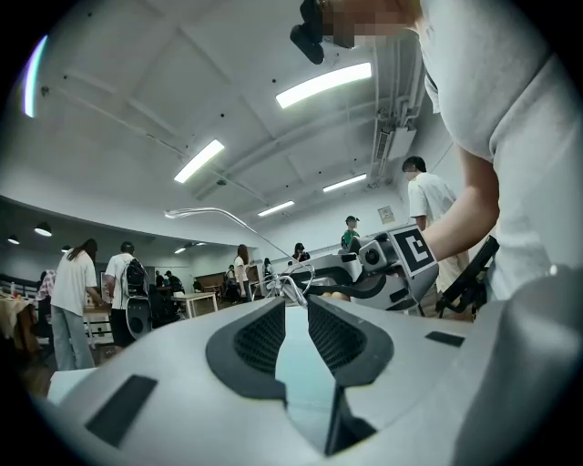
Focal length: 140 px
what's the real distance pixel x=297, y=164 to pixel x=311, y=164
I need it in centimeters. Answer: Looks like 38.1cm.
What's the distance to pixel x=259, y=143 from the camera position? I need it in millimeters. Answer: 2636mm or so.
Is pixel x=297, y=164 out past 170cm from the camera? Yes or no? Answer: Yes
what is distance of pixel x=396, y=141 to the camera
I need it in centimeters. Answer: It's roughly 221.1cm from the lens.
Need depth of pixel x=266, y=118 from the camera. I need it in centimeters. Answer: 213.5cm from the camera.
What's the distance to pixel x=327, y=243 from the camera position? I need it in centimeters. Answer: Depth: 479.6cm.
